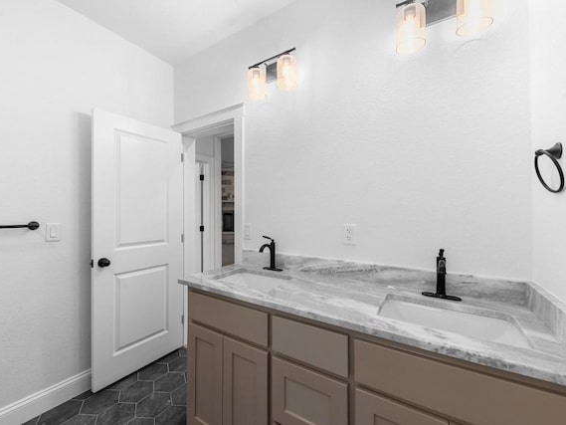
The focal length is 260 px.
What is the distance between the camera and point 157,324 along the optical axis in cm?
223

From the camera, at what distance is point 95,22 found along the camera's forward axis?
1.94 metres

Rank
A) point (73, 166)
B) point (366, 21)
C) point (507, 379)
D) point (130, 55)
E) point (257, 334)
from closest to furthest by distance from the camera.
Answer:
point (507, 379), point (257, 334), point (366, 21), point (73, 166), point (130, 55)

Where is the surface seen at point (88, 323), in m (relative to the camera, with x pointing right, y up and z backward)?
(-1.48, -0.85, -1.92)

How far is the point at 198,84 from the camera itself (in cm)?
232

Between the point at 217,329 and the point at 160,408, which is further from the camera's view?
the point at 160,408

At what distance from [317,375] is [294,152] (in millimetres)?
1279

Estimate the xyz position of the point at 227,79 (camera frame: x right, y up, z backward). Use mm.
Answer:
(-461, 1093, -2122)

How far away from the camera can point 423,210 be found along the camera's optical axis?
136cm

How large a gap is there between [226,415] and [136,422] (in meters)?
0.70

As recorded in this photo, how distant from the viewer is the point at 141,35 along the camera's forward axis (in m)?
2.07

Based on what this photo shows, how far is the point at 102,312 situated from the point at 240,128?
1.70 metres

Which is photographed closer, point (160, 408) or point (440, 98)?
point (440, 98)

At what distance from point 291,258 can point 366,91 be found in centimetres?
111

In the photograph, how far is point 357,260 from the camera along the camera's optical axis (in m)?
1.53

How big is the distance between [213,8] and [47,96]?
4.19ft

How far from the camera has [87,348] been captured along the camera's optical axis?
1908 millimetres

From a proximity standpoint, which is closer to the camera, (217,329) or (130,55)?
(217,329)

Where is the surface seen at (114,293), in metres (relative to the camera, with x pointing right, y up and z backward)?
(-1.28, -0.61, -1.93)

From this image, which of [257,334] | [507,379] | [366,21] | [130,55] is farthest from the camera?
[130,55]

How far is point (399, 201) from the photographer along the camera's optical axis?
1.42 m

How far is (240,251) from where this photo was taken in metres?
2.02

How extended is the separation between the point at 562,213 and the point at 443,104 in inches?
27.1
